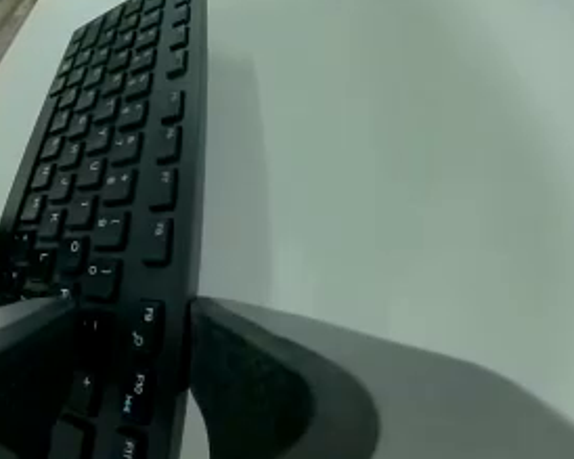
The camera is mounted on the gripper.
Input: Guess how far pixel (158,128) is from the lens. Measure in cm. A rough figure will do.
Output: Around 12 centimetres
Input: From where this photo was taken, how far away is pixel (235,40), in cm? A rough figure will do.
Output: Around 20 centimetres
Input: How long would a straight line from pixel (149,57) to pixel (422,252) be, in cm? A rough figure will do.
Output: Around 16 centimetres
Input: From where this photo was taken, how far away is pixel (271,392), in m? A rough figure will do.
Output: Around 0.08 metres
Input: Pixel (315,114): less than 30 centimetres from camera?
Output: Yep
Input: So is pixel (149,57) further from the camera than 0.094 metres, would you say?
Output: Yep
